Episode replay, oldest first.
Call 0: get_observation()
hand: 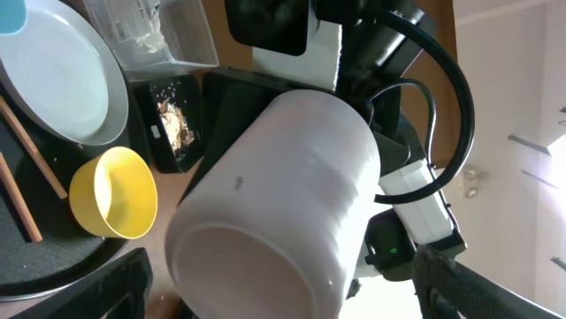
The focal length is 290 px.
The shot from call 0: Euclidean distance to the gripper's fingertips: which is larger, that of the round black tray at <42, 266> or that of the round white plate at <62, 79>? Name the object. round white plate
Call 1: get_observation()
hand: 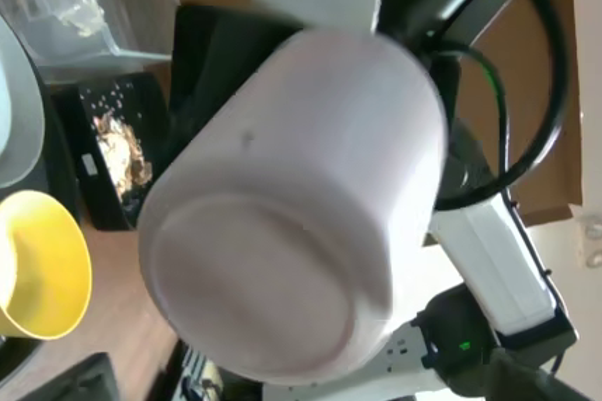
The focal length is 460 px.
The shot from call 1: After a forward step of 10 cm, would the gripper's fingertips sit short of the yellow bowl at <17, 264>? Yes.
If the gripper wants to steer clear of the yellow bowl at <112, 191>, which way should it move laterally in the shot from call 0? right
